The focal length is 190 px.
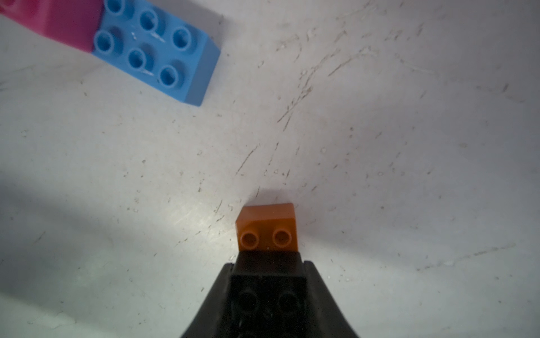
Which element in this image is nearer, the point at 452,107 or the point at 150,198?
the point at 452,107

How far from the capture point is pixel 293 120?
107 mm

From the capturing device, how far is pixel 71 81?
0.11m

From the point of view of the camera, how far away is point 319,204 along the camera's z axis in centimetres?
11.4

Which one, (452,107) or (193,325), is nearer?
(193,325)

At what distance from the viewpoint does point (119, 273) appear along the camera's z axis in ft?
0.43

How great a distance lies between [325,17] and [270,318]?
0.13 m

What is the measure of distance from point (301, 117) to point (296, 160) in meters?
0.02

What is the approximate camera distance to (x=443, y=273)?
11.5cm

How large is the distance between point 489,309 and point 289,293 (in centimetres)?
13.9

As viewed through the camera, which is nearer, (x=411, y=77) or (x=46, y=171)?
(x=411, y=77)

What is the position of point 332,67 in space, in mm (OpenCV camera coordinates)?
(35, -49, 101)

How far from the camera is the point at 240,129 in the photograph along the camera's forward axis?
0.11m

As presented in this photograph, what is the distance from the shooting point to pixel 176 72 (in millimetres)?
84

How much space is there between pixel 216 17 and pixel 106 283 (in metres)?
0.18

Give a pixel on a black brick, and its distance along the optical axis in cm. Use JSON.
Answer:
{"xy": [267, 292], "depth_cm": 7.9}

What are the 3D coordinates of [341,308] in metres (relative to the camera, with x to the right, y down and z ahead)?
(0.049, 0.087, 0.124)

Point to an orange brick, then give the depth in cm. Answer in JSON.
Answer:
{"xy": [267, 226], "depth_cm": 9.6}

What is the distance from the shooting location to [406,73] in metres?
0.10
